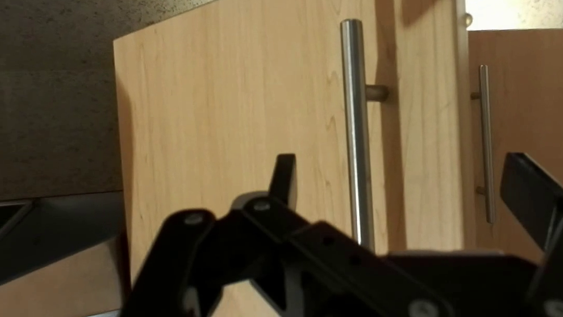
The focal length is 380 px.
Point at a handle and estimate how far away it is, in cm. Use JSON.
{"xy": [482, 96], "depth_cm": 49.4}
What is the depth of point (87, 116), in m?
0.722
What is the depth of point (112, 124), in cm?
73.0
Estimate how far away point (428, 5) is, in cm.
20.6
